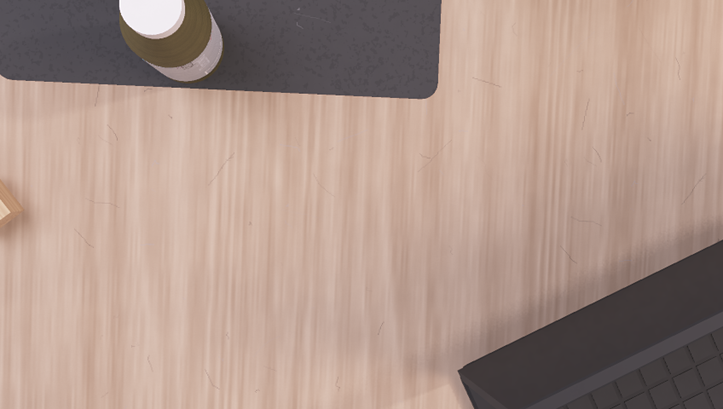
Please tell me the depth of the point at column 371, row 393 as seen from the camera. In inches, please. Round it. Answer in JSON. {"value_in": 22}
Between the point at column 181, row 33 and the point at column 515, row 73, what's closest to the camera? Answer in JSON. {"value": "point at column 181, row 33"}
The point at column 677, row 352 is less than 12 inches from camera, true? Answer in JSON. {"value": false}
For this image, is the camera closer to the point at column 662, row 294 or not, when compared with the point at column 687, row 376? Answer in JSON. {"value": true}
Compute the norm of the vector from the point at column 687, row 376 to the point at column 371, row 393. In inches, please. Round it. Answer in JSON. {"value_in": 9}
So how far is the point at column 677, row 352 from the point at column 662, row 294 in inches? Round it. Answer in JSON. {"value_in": 4}
